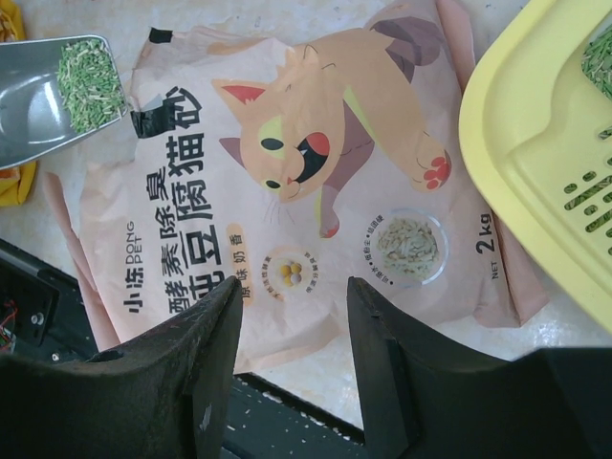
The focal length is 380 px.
Input: Which side of the grey metal scoop located at 34,123 is its far side from the gripper, left or right, as the camera sees it?
[a] right
[b] left
Output: b
Input: After the wrist spins the camera 180 degrees about its viewing axis, where does the litter box located at 534,117 appear, left or right?
[a] left
[b] right
Output: a
